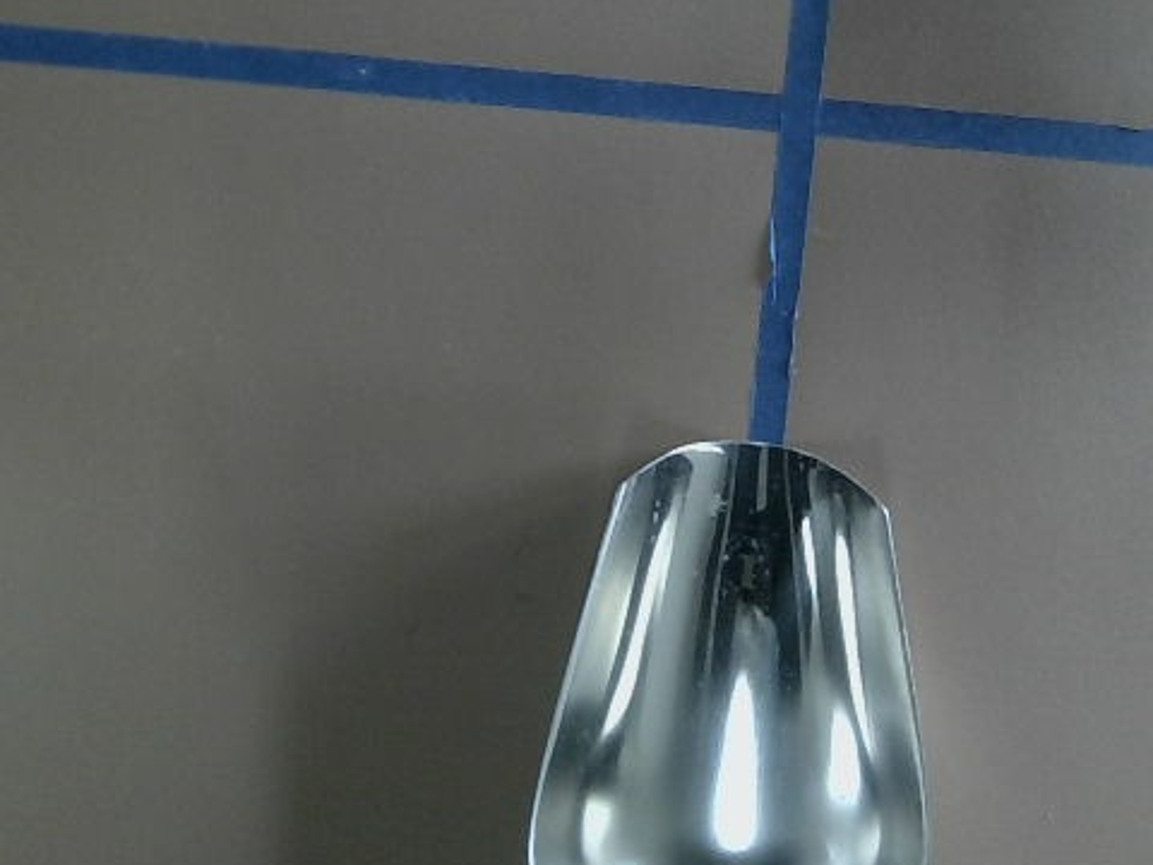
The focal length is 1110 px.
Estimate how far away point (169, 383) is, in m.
0.308
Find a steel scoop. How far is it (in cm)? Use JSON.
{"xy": [726, 844], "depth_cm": 28.1}
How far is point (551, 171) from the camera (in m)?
0.304
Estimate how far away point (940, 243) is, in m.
0.305
